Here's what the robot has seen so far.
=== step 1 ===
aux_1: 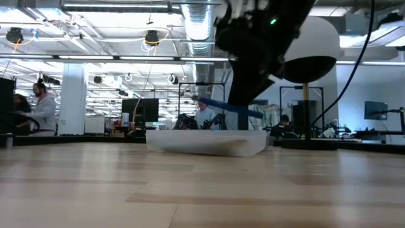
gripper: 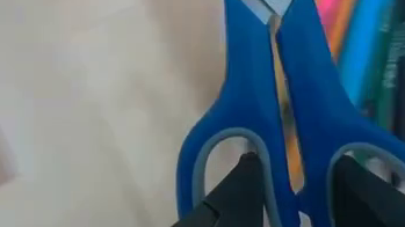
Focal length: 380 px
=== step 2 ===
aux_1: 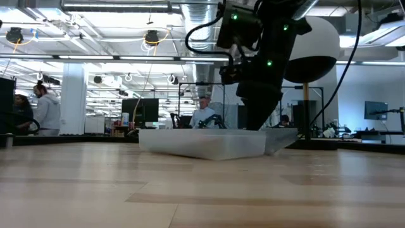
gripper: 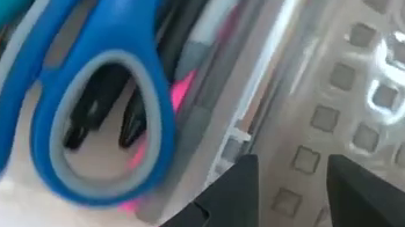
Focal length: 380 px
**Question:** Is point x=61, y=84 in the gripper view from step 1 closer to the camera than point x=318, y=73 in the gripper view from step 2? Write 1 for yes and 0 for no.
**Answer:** 0

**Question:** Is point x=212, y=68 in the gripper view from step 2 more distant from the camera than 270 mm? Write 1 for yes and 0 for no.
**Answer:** 0

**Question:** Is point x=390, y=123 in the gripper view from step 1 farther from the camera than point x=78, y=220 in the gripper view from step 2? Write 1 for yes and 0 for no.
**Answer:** 1

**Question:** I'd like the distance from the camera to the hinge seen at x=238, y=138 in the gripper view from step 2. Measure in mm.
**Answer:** approximately 139 mm

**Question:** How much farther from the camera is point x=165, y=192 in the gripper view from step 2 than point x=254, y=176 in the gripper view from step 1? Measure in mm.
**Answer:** 44 mm

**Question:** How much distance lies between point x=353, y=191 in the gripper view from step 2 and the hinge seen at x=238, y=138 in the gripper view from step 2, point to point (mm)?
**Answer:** approximately 63 mm

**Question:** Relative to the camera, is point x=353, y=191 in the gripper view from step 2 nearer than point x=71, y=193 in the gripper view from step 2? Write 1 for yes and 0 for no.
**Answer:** 1

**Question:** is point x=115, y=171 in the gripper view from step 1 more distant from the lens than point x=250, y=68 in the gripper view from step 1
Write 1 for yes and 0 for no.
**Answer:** 1

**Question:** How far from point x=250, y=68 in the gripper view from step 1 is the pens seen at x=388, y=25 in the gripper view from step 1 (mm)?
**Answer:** approximately 114 mm

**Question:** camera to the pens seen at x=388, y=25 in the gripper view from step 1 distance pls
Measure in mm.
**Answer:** approximately 176 mm

